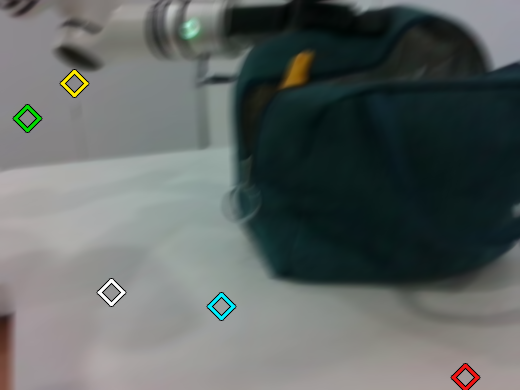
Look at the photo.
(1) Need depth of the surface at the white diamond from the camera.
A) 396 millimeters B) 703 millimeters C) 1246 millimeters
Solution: A) 396 millimeters
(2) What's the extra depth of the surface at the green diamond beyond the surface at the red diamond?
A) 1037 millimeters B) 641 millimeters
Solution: A) 1037 millimeters
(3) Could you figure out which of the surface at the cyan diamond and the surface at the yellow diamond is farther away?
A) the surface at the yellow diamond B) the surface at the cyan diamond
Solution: A) the surface at the yellow diamond
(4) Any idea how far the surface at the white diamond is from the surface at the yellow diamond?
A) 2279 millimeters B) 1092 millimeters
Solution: B) 1092 millimeters
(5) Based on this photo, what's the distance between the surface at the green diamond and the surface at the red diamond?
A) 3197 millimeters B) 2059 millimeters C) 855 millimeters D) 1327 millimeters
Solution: D) 1327 millimeters
